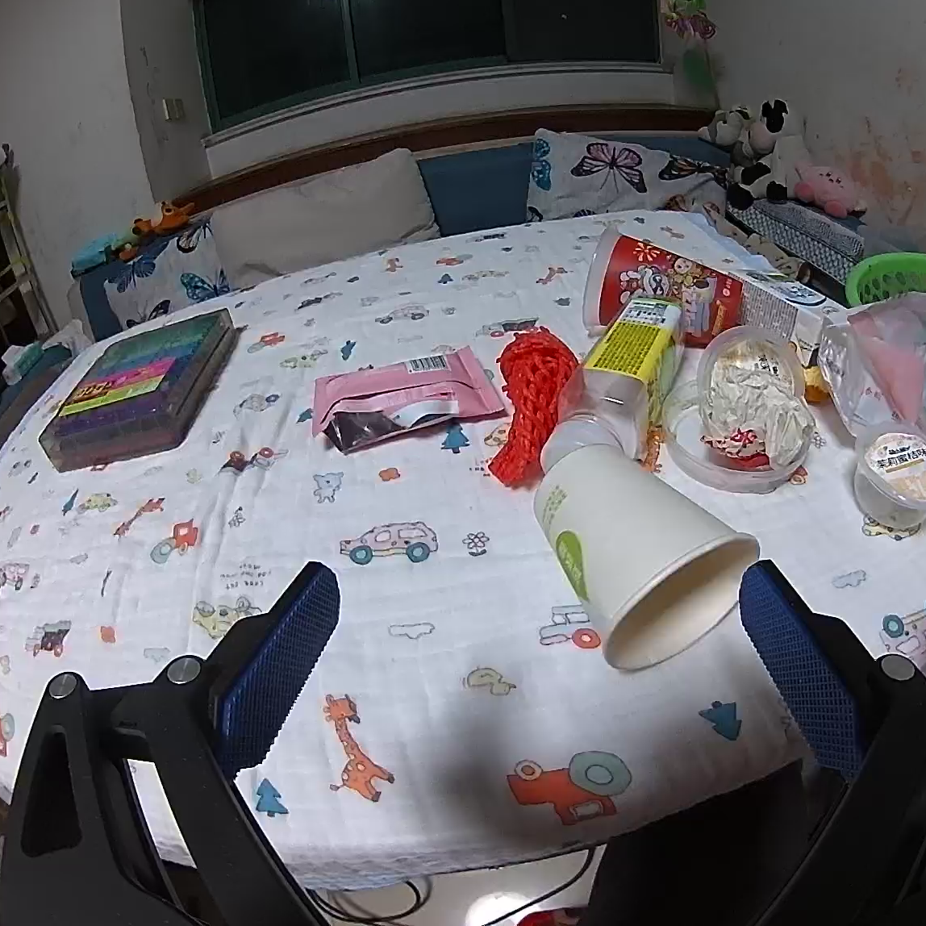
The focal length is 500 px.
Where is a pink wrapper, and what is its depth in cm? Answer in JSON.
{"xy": [407, 393], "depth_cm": 31.6}
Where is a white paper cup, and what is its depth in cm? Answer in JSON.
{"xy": [634, 553], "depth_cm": 16.6}
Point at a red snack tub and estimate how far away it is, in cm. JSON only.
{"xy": [665, 289], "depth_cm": 34.7}
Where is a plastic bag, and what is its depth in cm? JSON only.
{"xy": [891, 361], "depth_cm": 24.9}
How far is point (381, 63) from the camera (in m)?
1.621
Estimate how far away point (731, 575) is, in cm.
19.6
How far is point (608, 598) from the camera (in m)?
0.162
